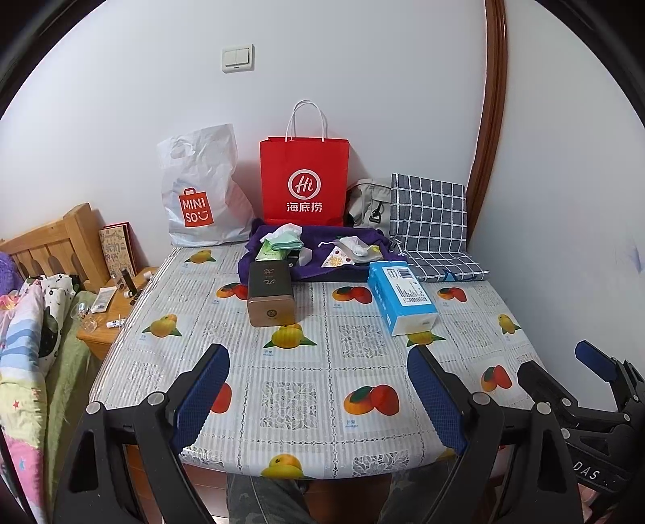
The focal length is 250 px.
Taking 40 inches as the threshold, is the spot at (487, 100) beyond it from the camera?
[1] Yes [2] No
2
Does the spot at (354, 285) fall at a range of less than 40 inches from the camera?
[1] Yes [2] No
1
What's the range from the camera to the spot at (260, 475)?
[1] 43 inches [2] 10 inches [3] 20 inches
2
